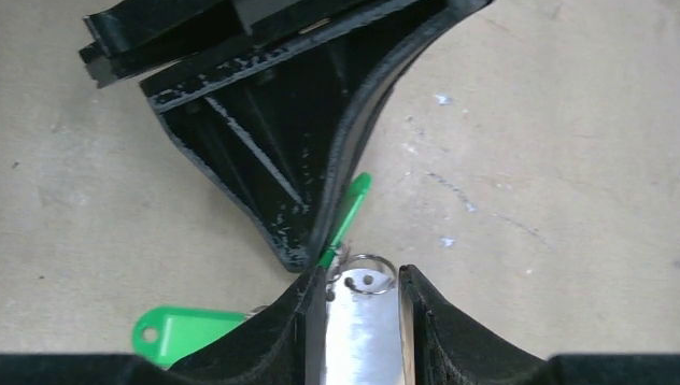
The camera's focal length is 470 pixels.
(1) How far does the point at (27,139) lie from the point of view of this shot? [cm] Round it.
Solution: About 19 cm.
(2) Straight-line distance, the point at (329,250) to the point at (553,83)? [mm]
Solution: About 158 mm.
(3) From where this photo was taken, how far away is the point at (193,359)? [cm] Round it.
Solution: About 8 cm.
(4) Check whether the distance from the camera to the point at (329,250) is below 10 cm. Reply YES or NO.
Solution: NO.
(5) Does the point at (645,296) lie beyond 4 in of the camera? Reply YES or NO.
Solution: YES.
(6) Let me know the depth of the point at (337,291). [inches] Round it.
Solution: About 8 in.
